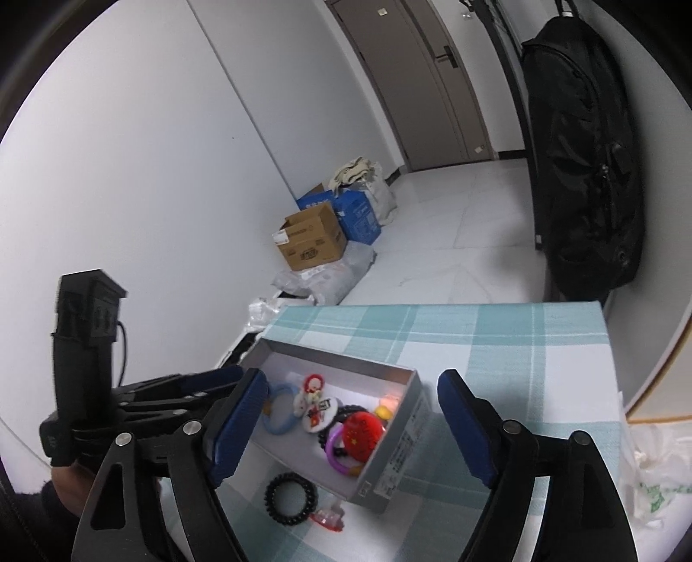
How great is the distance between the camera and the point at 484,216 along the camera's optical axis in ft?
4.014

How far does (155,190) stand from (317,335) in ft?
3.064

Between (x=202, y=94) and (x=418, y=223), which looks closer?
(x=202, y=94)

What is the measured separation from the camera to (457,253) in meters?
1.082

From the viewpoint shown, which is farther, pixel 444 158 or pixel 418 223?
pixel 444 158

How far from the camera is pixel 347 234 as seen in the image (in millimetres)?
1316

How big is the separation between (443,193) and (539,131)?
1496 mm

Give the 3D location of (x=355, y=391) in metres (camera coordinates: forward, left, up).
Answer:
(0.245, -0.001, -0.088)

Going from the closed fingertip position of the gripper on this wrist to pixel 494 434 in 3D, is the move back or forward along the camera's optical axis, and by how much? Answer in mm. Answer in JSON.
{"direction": "back", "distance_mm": 61}

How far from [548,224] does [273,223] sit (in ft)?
3.828

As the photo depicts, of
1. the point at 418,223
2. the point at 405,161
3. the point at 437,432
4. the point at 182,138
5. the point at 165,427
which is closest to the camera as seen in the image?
the point at 165,427

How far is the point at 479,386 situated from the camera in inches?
7.90

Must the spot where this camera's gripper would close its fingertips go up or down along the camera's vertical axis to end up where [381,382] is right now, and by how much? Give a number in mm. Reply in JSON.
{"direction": "down", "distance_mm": 30}

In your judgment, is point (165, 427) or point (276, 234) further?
point (276, 234)

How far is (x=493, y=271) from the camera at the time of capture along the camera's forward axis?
90.8 centimetres

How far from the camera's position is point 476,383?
20.5 centimetres

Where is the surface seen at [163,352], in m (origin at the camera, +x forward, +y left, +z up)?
(0.821, 0.732, -0.202)

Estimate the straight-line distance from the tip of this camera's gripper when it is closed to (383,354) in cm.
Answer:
15.4

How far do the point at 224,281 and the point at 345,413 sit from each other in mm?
995

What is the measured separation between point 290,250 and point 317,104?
110.0cm

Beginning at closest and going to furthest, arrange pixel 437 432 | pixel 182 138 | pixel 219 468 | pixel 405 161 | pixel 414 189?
pixel 219 468
pixel 437 432
pixel 182 138
pixel 414 189
pixel 405 161

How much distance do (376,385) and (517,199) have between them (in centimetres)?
150.4

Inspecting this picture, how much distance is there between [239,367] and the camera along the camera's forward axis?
0.212 metres

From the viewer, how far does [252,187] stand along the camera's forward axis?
1112mm

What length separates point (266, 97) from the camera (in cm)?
109.0

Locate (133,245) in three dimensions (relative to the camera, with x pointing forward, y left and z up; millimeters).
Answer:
(706, 796, 198)

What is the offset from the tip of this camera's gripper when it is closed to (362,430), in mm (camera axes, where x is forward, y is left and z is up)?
(58, -5, -64)
